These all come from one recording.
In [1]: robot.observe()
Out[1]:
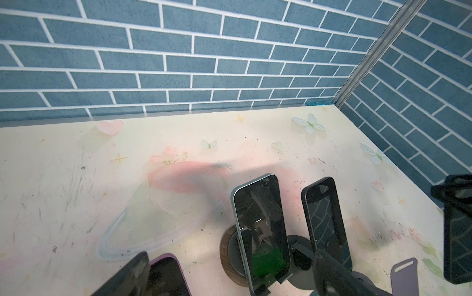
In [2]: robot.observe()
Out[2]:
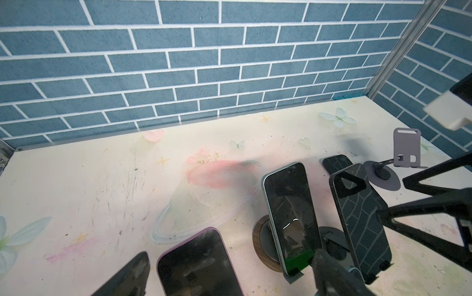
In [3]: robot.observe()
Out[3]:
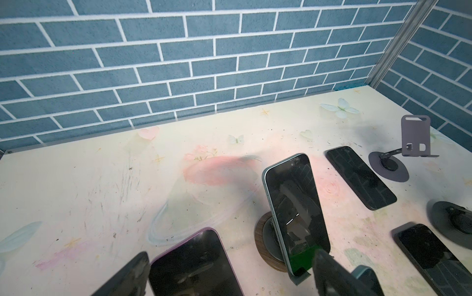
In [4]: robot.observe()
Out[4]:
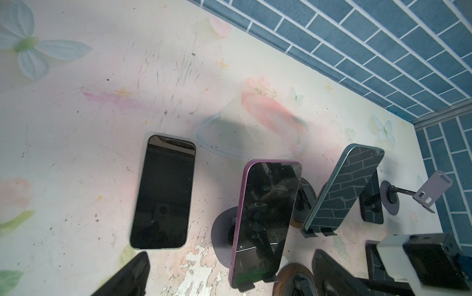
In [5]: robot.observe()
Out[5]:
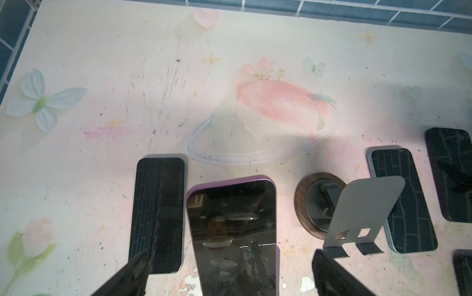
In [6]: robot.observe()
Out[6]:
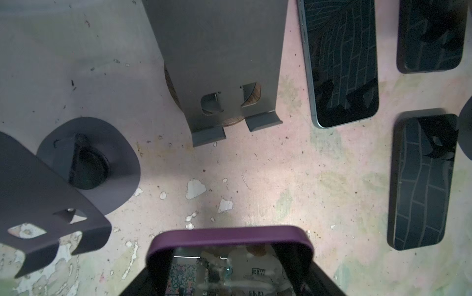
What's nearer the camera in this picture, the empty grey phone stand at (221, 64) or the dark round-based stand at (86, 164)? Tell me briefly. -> The empty grey phone stand is nearer.
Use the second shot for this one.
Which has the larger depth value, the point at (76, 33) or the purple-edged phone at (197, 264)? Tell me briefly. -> It would be the point at (76, 33).
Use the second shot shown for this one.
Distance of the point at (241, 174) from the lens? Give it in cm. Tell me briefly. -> 39.8 cm.
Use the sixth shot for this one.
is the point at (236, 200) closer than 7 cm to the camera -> No
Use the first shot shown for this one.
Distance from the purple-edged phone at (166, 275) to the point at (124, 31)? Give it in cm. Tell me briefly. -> I'd say 39.4 cm.
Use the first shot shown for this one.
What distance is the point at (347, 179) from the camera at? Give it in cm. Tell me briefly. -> Maybe 45.4 cm.
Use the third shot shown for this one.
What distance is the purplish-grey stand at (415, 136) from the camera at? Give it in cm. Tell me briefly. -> The camera is 33.4 cm from the purplish-grey stand at (415, 136).
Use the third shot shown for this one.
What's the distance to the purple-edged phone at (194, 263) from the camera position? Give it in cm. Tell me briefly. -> Looks like 15.9 cm.
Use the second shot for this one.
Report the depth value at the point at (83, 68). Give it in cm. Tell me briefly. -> About 35.8 cm.
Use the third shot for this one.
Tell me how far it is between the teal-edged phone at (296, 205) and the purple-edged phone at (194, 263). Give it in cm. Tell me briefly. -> Approximately 14.0 cm.
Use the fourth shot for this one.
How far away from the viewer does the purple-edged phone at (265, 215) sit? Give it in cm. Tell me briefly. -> About 18.1 cm.
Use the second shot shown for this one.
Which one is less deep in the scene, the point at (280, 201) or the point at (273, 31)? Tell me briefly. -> The point at (280, 201), I think.
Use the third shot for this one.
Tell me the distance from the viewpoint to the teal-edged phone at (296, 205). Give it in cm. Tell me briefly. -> The depth is 21.8 cm.
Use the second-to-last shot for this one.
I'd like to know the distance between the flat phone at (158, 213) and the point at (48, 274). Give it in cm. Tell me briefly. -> Approximately 15.8 cm.
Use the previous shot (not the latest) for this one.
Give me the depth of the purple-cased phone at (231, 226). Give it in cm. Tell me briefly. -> The purple-cased phone at (231, 226) sits about 13.4 cm away.
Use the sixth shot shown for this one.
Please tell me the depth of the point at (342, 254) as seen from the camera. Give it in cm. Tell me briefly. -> It's about 19.9 cm away.
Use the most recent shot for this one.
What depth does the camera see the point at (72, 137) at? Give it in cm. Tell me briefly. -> Depth: 14.4 cm.
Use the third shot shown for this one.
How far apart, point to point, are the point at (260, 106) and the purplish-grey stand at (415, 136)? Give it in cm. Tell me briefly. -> Just about 35.5 cm.
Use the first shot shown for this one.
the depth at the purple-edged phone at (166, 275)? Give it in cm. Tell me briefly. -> Approximately 15.0 cm.
